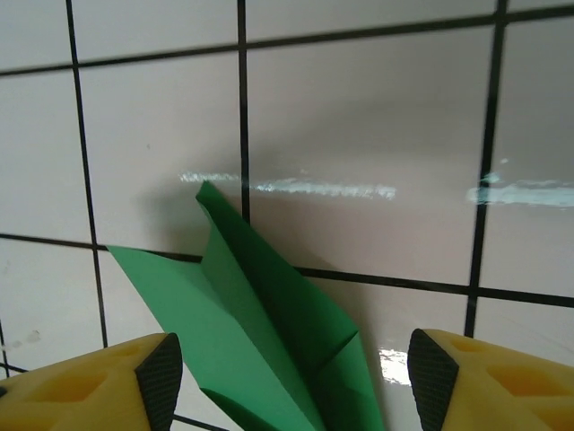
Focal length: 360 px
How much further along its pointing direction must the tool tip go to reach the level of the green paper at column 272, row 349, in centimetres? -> About 5.4cm
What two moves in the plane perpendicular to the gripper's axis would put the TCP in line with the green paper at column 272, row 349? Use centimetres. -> 0.9cm to the left; 5.7cm down
